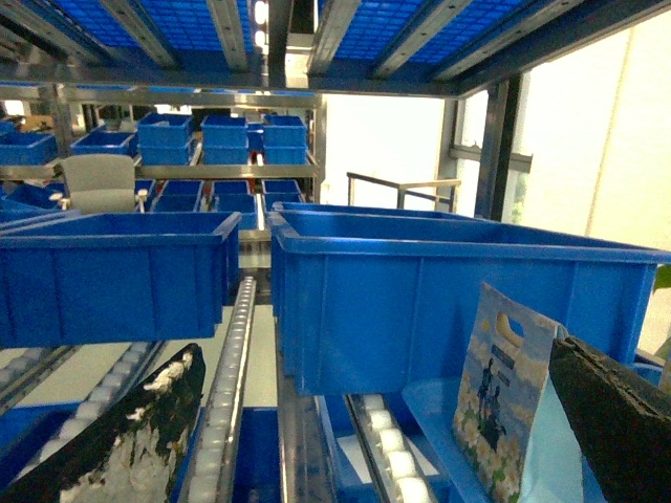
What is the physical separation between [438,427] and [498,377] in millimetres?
102

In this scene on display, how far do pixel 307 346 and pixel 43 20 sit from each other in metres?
0.67

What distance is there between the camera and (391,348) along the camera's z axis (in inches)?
17.65

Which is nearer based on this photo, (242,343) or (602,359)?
(602,359)

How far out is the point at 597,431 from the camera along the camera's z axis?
0.09m

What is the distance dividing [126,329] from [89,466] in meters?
0.66

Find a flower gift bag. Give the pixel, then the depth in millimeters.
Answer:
(498, 389), 334 millimeters

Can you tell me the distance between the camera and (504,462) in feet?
1.03

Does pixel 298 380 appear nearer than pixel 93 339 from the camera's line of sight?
Yes

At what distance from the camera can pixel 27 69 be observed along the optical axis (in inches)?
32.32

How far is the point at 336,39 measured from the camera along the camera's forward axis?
2.350ft

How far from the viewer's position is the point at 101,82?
856 millimetres

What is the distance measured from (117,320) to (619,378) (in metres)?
0.69

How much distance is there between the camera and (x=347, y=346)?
17.24 inches

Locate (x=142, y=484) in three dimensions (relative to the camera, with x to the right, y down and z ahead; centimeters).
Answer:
(-3.6, 4.0, 7.4)

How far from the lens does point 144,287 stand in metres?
0.63

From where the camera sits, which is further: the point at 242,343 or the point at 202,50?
the point at 202,50

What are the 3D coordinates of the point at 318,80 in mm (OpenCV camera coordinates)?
(-57, -385, 903)
